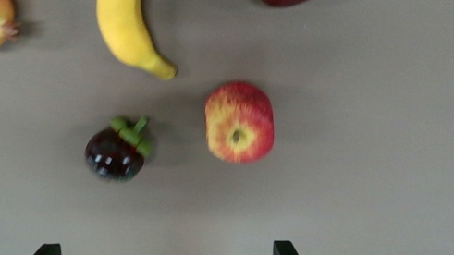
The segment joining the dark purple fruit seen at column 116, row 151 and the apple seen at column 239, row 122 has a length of 12.9 centimeters.
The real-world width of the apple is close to 6.2 centimeters.
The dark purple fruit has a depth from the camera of 36.1 centimeters.
